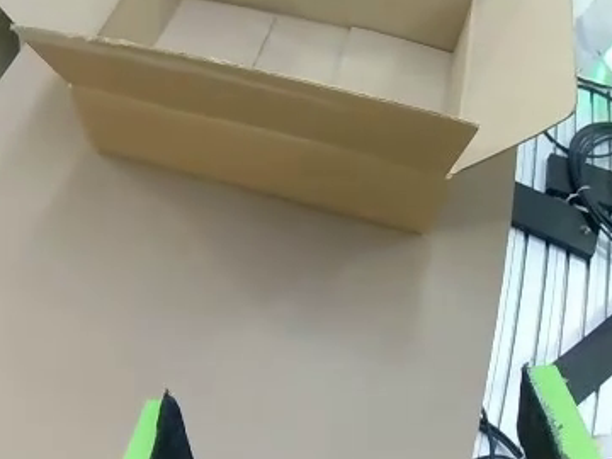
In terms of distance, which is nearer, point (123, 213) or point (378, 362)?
point (378, 362)

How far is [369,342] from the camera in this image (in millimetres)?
537

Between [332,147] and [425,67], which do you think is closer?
[332,147]

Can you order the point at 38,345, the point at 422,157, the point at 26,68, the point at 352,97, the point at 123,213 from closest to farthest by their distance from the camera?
the point at 352,97, the point at 422,157, the point at 38,345, the point at 123,213, the point at 26,68

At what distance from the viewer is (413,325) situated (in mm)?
547

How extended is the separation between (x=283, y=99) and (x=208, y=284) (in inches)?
8.10

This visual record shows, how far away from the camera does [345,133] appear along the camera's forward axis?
461mm

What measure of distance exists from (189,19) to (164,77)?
31.8 centimetres

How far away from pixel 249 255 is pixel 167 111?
0.503 feet

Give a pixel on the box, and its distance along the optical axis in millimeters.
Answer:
(266, 147), 521 millimeters

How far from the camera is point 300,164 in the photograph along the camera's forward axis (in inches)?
20.99

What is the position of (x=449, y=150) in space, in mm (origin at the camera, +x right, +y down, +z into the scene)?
(106, -58, 444)

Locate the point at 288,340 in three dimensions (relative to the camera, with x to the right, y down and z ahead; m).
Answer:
(-0.015, 0.098, 0.535)

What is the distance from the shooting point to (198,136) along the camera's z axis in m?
0.538

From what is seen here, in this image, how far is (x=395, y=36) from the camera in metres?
0.711

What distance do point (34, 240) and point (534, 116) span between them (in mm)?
468

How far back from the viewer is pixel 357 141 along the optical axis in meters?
0.470

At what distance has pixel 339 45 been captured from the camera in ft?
2.300
